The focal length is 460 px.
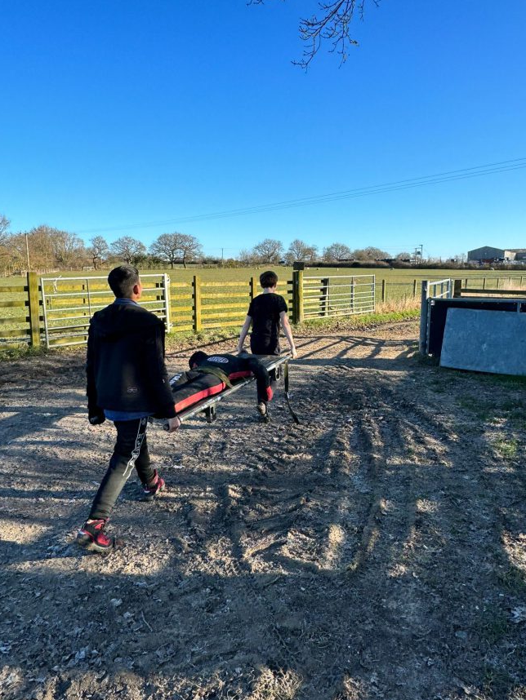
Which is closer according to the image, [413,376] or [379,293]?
[413,376]

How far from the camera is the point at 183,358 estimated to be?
32.1 feet

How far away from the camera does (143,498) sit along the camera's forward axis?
3.60m

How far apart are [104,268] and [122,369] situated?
224 feet

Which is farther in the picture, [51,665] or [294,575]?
[294,575]

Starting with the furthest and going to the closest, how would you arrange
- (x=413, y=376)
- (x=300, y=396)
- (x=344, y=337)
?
(x=344, y=337) > (x=413, y=376) > (x=300, y=396)

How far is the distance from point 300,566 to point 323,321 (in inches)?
532

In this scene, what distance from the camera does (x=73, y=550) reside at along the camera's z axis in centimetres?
294

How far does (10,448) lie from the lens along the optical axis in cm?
470

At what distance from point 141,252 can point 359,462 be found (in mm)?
77131

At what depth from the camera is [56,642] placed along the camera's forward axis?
219 cm

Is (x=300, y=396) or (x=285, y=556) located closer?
(x=285, y=556)

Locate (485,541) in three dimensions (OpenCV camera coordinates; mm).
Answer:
(1436, 1237, 3001)

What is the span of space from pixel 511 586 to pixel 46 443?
14.1 feet

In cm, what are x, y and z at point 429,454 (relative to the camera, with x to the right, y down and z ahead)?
(160, 101, 449)

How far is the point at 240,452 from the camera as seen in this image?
462 centimetres

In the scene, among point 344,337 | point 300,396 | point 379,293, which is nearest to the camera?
point 300,396

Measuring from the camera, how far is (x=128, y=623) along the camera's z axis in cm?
231

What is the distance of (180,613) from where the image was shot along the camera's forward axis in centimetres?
239

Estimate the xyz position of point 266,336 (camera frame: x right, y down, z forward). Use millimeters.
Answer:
(46, -167, 5788)

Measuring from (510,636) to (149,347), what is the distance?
7.99ft

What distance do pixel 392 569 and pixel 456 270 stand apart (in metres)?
71.1

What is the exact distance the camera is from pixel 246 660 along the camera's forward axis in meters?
2.08
